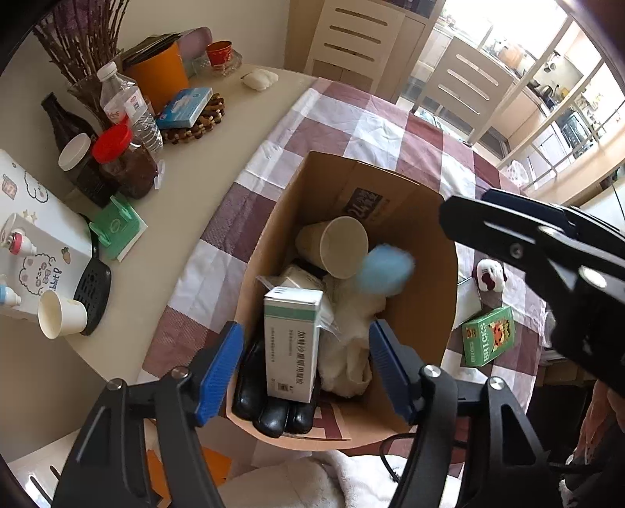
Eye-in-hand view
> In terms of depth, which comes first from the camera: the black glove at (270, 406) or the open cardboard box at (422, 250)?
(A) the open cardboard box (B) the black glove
(B)
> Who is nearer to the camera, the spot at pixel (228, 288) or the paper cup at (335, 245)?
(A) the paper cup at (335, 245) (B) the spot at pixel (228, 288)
(A)
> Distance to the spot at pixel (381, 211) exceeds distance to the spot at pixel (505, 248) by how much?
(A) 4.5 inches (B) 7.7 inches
(B)
